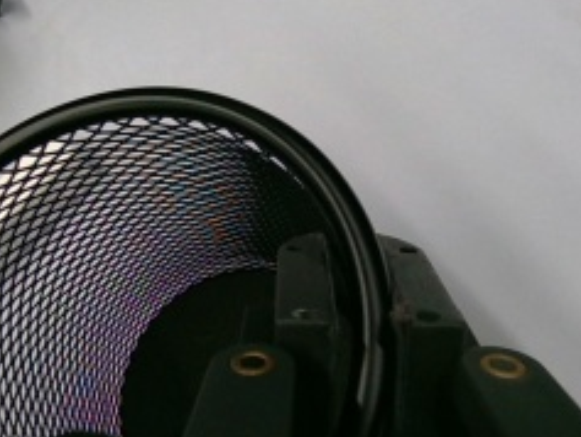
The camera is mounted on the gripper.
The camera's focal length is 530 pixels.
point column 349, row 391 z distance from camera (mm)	82
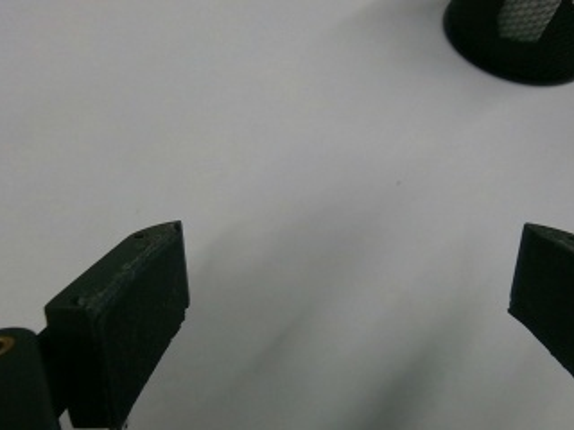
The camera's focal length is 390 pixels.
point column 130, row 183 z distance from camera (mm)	167
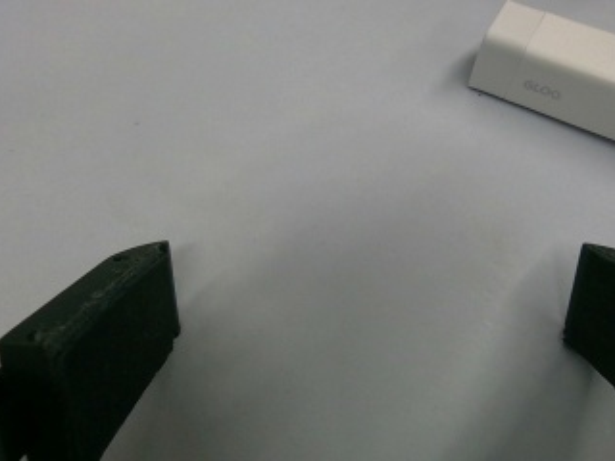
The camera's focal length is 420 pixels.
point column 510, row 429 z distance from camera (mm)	87
